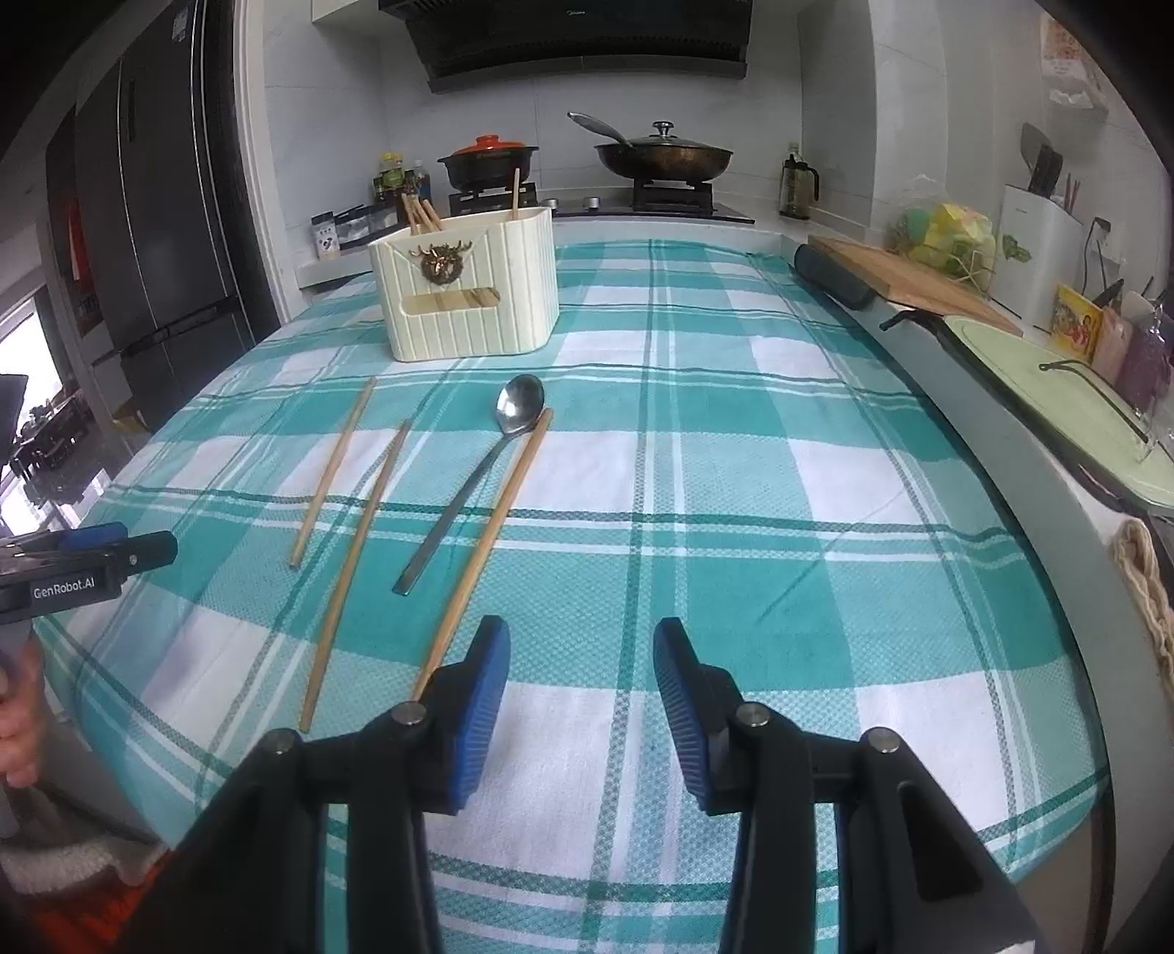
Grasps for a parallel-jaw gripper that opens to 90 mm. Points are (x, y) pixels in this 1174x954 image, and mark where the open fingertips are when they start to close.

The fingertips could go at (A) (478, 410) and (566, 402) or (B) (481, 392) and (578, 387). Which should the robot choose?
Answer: A

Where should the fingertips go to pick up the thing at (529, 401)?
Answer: [[483, 415], [560, 403]]

